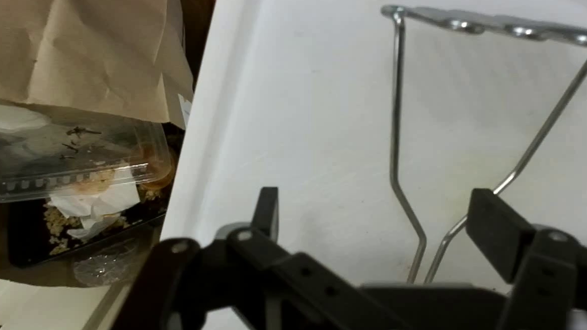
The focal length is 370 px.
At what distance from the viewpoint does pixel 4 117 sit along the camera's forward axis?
345mm

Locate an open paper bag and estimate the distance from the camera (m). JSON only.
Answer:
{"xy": [93, 47], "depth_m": 0.354}

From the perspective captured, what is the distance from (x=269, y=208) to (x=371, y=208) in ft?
0.325

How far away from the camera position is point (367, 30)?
179 mm

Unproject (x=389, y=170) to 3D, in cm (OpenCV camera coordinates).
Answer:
(5.5, 0.3, 20.8)

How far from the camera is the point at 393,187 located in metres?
0.212

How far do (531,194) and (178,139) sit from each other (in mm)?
409

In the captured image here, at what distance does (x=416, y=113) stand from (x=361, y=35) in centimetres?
5.1

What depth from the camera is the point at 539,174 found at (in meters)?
0.208

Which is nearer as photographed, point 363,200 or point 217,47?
point 217,47

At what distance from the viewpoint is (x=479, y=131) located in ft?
0.651

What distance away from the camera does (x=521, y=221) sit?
4.99 inches

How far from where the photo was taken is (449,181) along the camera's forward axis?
0.210 meters

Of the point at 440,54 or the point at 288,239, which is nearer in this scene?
the point at 440,54

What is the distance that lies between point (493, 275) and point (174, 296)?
219 millimetres

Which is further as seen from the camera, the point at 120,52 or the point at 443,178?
the point at 120,52

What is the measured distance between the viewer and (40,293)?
53.2 cm

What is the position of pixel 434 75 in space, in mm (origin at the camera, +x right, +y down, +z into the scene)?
(72, -46, 187)
